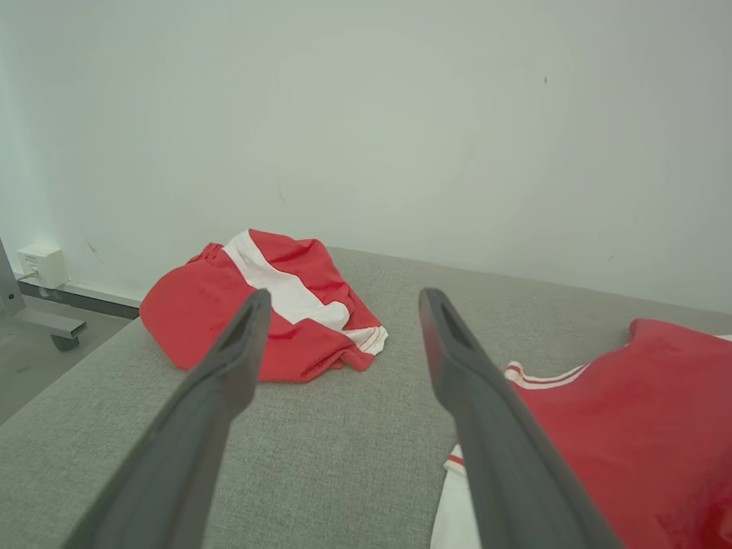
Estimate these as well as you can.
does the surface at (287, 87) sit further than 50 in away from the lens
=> no
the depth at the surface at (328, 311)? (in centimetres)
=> approximately 31 cm
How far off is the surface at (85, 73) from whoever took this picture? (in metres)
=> approximately 0.64 m
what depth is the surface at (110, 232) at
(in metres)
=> approximately 0.76 m
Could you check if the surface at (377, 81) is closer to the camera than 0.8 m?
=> yes
